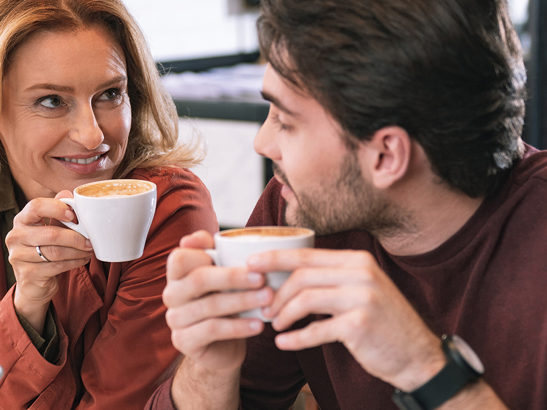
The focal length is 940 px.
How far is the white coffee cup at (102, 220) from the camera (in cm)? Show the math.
Endpoints: (59, 199), (157, 199)
Real size: about 13.1 cm
Size in the image = 157 - 59 = 98 px
Distance = focal length * real size / size in the image = 940 * 13.1 / 98 = 125.7 cm
